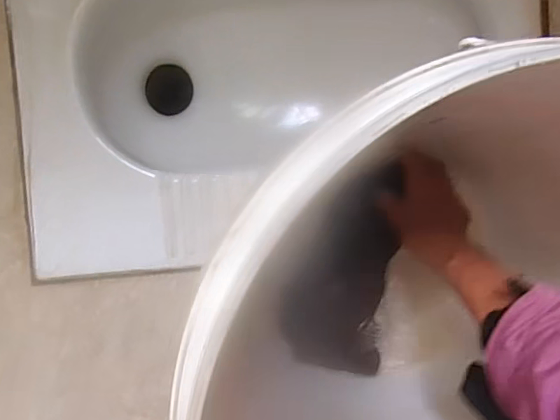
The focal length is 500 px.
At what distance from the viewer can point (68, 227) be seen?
1.686 feet

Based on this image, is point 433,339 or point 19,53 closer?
point 19,53

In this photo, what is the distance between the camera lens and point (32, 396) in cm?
53.3

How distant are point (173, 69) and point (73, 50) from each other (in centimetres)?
19.2

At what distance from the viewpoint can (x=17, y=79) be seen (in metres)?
0.492

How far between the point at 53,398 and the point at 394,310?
0.374 meters

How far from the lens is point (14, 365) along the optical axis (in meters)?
0.527

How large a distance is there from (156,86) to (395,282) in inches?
15.88

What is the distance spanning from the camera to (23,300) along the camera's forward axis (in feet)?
1.705

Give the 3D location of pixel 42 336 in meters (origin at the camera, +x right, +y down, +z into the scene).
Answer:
(-0.246, 0.129, 0.526)

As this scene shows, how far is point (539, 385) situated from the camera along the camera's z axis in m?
0.271

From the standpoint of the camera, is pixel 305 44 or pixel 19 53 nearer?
pixel 19 53

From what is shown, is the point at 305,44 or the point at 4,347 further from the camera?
the point at 305,44

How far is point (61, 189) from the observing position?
508mm

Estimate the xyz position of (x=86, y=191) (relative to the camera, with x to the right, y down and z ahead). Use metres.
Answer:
(-0.199, -0.021, 0.511)

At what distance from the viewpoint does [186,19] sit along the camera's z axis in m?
0.573

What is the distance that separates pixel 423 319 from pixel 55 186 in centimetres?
41.4

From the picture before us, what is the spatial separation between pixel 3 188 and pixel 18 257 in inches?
2.87

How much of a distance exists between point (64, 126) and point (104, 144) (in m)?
0.043

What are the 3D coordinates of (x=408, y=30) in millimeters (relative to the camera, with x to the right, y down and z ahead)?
(150, -211, 570)

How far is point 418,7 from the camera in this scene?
0.558m
